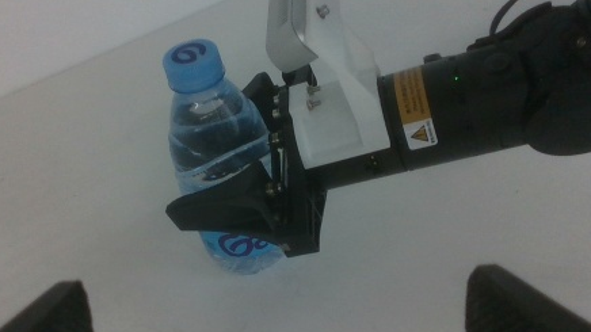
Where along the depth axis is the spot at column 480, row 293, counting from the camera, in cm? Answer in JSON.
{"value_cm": 11.4}
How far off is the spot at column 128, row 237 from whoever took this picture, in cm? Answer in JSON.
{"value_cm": 47.0}
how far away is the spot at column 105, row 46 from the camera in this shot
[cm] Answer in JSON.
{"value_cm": 63.7}
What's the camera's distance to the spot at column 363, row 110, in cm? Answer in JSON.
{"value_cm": 31.0}
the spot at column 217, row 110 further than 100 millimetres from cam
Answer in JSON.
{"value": true}
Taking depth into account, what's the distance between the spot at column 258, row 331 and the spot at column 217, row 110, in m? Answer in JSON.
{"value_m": 0.153}
